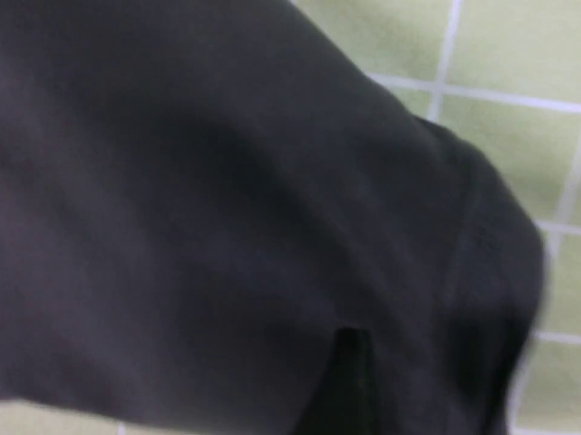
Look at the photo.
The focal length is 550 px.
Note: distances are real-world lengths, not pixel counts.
distance from pixel (382, 405) to pixel (549, 217)	8.6 cm
direct distance pixel (515, 301)–pixel (53, 247)	15.6 cm
depth reading for pixel (515, 301)	18.2 cm
